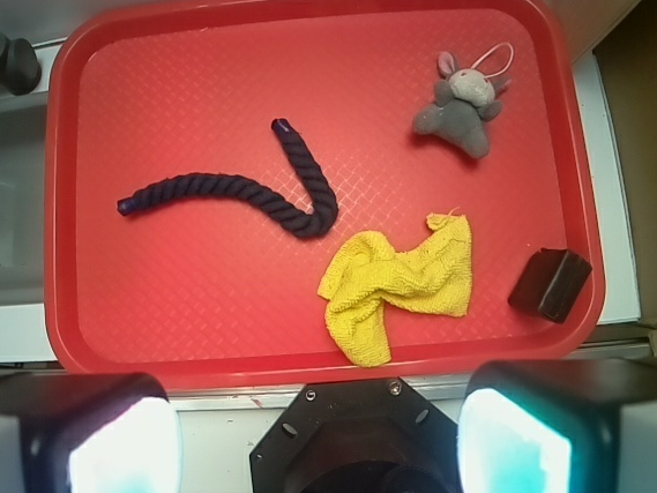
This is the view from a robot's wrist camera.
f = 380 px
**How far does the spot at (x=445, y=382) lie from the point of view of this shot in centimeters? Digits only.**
30.9

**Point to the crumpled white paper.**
no crumpled white paper in view

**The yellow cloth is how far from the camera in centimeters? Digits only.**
29.7

